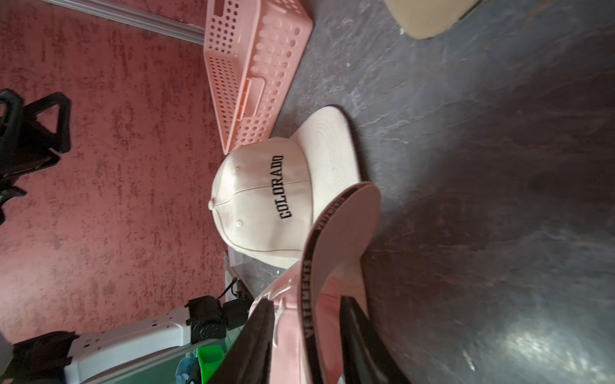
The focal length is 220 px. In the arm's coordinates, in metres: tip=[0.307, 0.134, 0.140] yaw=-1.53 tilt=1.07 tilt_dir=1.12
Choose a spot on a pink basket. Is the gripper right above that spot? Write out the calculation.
Pink basket: pixel (257, 32)
Where the gripper would land: (452, 257)
Error right in the picture ≈ -0.178 m
Error up in the picture ≈ 0.220 m
Picture right, in the arm's axes = (cos(yaw), sin(yaw)) = (cos(-1.53), sin(-1.53)) = (0.041, -0.999)
Picture up, in the arm's axes = (-sin(yaw), cos(yaw)) = (0.999, 0.041)
Move = error right × picture right + error up × picture up = -0.178 × (0.041, -0.999) + 0.220 × (0.999, 0.041) = (0.212, 0.187) m
Goal = tip + move = (0.307, 0.134) + (0.212, 0.187) = (0.519, 0.321) m
Distance to move = √(0.212² + 0.187²) = 0.283 m
Lined up (within 0.02 m)? 0.283 ≥ 0.02, so no
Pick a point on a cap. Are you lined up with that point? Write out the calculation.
Cap: pixel (278, 179)
Where the gripper would land: (452, 257)
Error right in the picture ≈ -0.188 m
Error up in the picture ≈ 0.055 m
Picture right, in the arm's axes = (cos(yaw), sin(yaw)) = (cos(-1.53), sin(-1.53)) = (0.041, -0.999)
Picture up, in the arm's axes = (-sin(yaw), cos(yaw)) = (0.999, 0.041)
Move = error right × picture right + error up × picture up = -0.188 × (0.041, -0.999) + 0.055 × (0.999, 0.041) = (0.047, 0.190) m
Goal = tip + move = (0.307, 0.134) + (0.047, 0.190) = (0.354, 0.324) m
Distance to move = √(0.047² + 0.190²) = 0.196 m
Lined up (within 0.02 m)? 0.196 ≥ 0.02, so no
